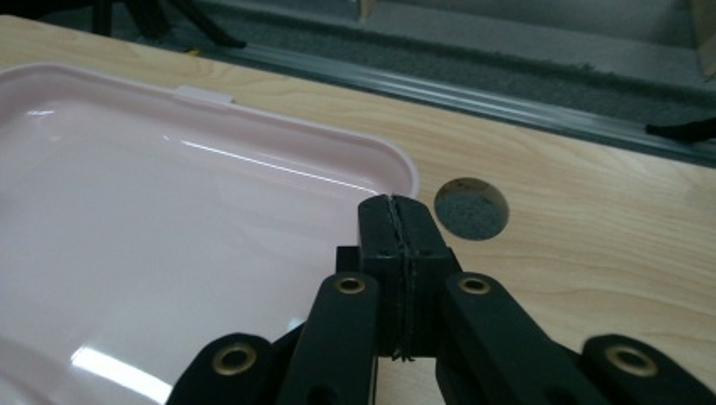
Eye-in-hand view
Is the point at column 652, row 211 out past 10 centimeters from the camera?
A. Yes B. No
A. Yes
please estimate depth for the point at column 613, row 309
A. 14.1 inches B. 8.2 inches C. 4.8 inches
B. 8.2 inches
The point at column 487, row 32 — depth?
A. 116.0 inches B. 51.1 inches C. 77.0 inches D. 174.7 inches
B. 51.1 inches
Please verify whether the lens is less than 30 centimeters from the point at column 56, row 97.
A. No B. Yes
B. Yes
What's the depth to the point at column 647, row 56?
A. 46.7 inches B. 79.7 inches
A. 46.7 inches
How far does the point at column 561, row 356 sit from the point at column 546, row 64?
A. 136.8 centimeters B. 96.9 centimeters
A. 136.8 centimeters
